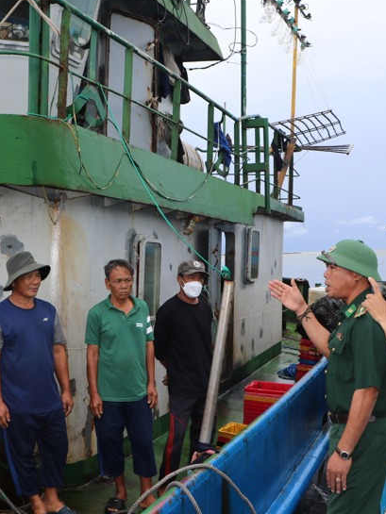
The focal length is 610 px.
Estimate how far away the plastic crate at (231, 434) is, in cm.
584.0
